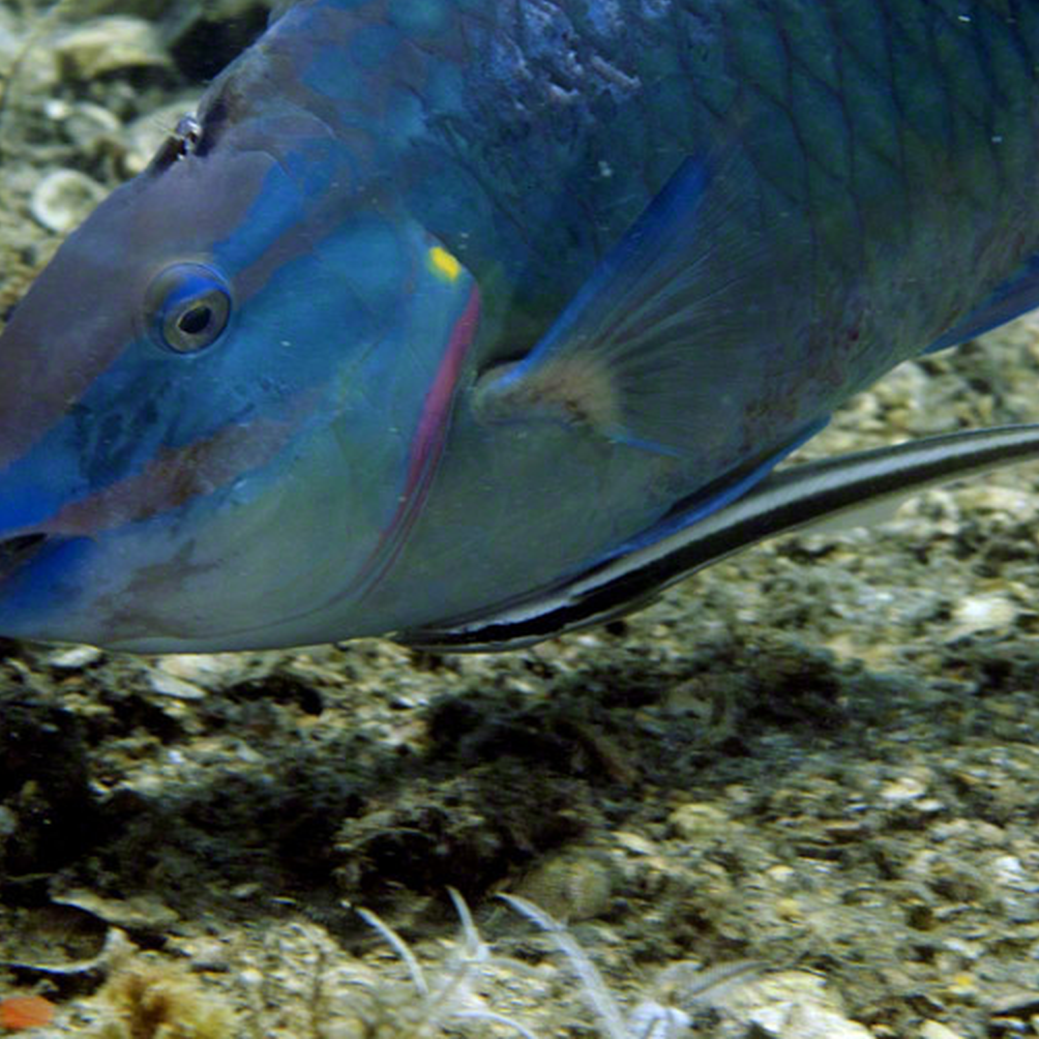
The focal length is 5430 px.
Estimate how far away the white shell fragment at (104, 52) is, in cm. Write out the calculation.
Edge pixels: (54, 55), (162, 38)
Physical size ≈ 3.3 cm
Apparent size = √((162 - 54)² + (55 - 38)²) = 109 px
Distance = focal length × physical size / apparent size = 5430 × 3.3 / 109 = 164.4 cm
